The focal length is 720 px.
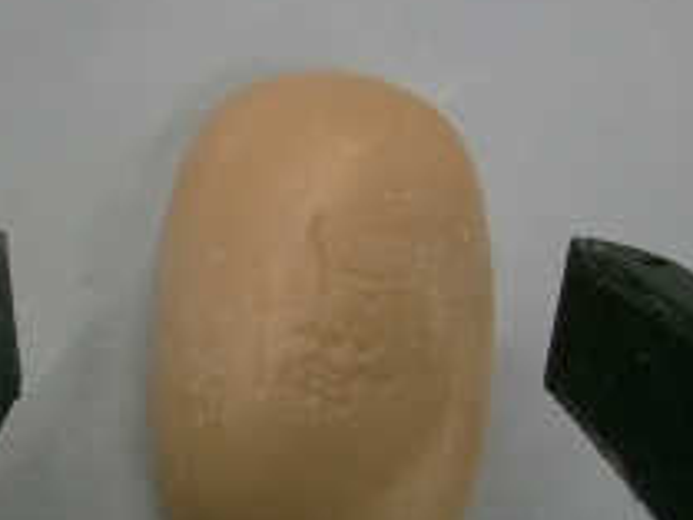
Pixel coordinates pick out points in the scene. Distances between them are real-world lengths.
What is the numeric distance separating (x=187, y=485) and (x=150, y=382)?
0.059 feet

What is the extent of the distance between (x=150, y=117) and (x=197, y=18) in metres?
0.02

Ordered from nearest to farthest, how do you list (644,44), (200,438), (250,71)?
(200,438)
(250,71)
(644,44)

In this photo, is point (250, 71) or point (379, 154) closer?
point (379, 154)

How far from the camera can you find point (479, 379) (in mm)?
121

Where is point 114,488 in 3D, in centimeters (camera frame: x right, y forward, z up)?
(-4.2, 12.5, -4.2)

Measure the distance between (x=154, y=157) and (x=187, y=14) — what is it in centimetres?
3.2

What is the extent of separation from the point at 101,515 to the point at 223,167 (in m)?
0.07

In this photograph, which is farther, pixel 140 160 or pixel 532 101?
pixel 532 101

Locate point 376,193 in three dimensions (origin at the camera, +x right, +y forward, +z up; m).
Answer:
(0.004, 0.118, 0.011)

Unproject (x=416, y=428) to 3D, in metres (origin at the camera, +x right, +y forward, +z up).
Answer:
(0.010, 0.114, -0.026)

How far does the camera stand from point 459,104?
0.16 m

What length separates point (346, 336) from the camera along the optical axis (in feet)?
0.37

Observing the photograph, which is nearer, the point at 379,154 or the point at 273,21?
the point at 379,154

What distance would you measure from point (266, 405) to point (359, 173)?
0.131ft

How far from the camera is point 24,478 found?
4.79 inches

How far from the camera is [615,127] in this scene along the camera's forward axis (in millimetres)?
166

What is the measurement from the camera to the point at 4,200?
0.13 metres

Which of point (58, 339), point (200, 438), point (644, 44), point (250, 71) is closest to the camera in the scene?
point (200, 438)

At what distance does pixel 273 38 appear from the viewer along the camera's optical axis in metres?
0.15

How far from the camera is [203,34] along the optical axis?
148 millimetres

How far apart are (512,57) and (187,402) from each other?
4.10 inches

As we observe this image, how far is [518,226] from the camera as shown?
0.510 ft
